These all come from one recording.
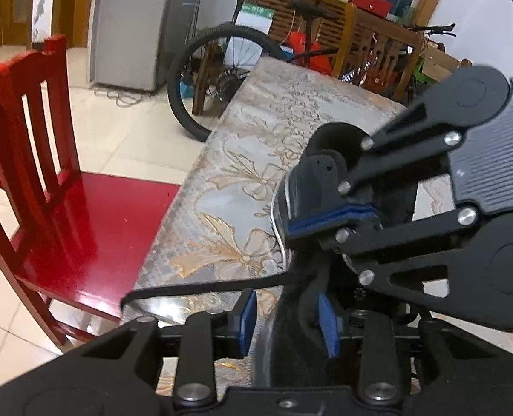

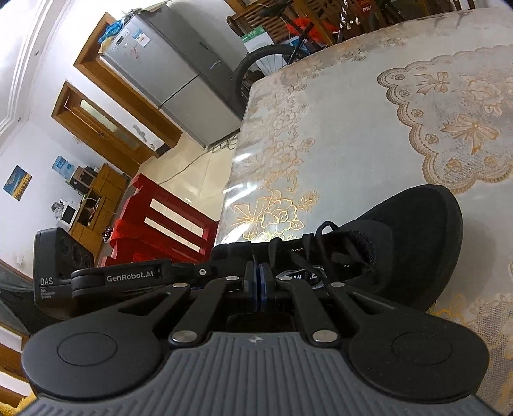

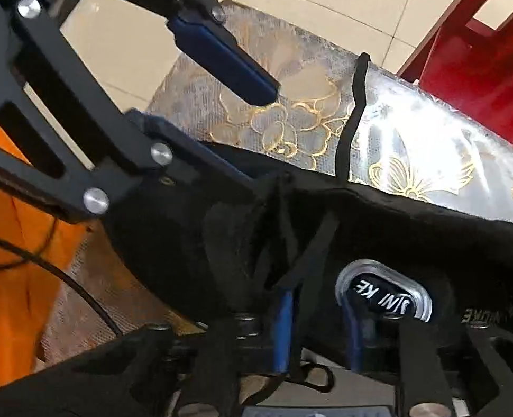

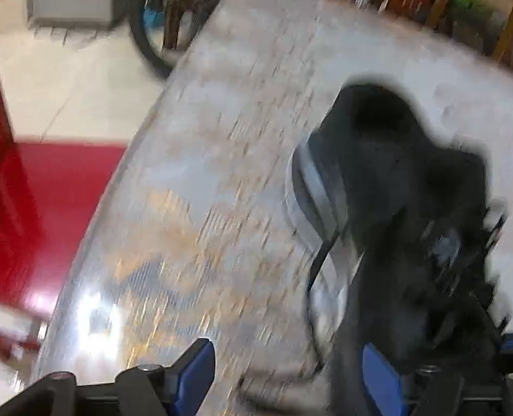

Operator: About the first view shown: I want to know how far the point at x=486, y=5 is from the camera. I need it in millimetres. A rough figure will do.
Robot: 1451 mm
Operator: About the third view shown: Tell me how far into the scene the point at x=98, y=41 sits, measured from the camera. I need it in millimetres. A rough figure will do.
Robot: 1061 mm
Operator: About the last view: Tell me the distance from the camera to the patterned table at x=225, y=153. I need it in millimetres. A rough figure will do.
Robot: 345 mm
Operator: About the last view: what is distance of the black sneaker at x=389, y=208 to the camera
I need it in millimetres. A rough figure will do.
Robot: 204 mm
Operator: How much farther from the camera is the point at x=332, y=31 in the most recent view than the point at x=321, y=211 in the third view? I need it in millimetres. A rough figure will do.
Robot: 397 mm
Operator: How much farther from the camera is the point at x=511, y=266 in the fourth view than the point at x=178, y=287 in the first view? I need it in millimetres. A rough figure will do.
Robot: 101 mm
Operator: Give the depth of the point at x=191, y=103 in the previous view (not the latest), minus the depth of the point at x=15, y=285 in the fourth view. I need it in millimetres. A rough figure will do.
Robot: -302 mm
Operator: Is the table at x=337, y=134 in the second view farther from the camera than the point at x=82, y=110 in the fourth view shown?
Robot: no
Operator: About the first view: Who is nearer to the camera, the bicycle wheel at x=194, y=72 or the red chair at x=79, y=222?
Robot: the red chair
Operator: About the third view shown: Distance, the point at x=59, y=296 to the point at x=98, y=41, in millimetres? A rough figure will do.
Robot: 1047 mm
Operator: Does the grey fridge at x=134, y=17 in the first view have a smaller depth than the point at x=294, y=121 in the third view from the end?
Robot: no
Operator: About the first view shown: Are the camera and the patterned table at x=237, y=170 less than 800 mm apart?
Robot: yes
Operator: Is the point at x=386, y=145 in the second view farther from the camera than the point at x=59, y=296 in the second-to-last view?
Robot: yes
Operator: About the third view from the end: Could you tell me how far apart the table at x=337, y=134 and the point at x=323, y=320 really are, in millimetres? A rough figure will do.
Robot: 352 mm
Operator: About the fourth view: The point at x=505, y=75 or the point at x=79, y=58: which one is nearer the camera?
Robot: the point at x=505, y=75
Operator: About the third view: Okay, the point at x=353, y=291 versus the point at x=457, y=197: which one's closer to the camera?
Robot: the point at x=353, y=291
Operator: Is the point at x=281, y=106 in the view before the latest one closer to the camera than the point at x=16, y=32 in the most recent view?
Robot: yes
